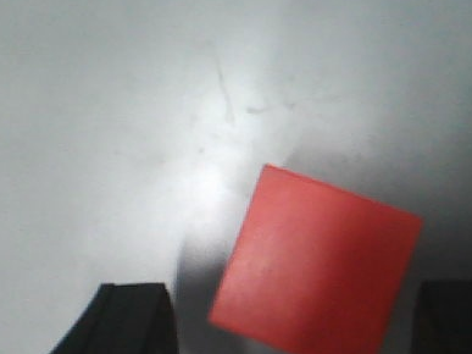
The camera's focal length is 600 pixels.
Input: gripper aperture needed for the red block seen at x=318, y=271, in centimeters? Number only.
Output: 3
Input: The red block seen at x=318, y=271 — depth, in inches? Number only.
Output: 5
